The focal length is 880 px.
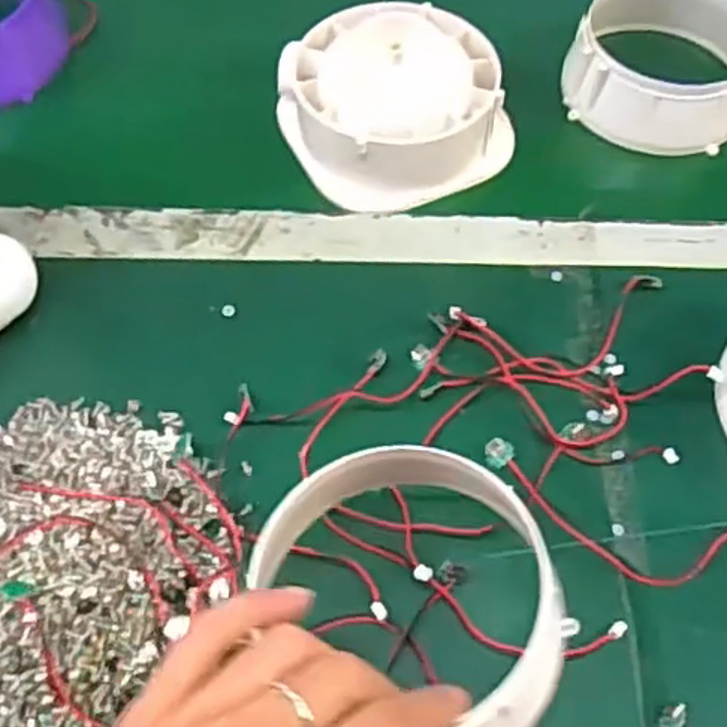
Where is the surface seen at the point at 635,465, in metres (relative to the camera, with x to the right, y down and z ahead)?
(0.138, 0.052, 0.443)

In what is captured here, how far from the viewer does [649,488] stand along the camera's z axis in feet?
1.439

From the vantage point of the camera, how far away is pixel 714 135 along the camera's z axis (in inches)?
22.28

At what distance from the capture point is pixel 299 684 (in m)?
0.278

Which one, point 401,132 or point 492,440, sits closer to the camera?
point 492,440

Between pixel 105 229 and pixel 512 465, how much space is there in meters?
0.274

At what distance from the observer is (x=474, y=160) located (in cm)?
55.2

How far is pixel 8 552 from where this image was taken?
395 mm

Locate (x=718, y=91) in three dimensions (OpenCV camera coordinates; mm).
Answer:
(226, -173, 546)

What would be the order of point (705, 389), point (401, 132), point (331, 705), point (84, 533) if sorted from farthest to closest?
point (401, 132) → point (705, 389) → point (84, 533) → point (331, 705)

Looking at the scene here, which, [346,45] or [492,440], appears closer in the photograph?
[492,440]

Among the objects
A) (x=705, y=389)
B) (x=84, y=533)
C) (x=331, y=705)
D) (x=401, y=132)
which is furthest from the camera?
(x=401, y=132)

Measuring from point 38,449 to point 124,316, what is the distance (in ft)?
0.300

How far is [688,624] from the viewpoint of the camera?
15.56 inches

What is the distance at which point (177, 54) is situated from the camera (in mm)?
934

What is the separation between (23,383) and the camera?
1.555 feet

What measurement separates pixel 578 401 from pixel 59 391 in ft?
0.894

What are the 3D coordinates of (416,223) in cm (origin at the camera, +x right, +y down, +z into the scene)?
(3.2, -8.5, 52.9)

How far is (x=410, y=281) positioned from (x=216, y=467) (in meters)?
0.157

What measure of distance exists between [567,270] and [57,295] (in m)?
0.290

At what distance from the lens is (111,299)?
1.632ft

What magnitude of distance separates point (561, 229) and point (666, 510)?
0.596 feet

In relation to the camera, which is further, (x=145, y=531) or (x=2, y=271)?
(x=2, y=271)
